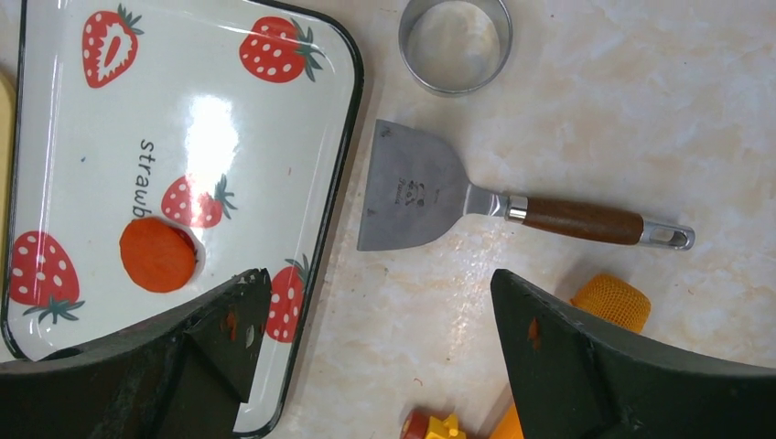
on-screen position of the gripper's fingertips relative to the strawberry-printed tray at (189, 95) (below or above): Below.
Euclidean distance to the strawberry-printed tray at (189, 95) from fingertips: 0.249 m.
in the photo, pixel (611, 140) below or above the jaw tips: Above.
